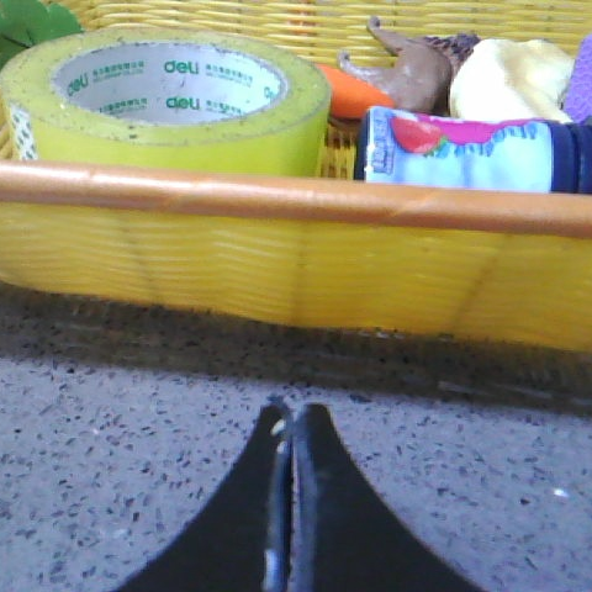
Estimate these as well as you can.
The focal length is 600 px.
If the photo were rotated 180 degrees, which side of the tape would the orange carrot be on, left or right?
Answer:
left
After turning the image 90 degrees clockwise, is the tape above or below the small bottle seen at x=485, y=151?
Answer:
above
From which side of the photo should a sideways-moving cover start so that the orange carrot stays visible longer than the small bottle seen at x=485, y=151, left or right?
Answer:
right
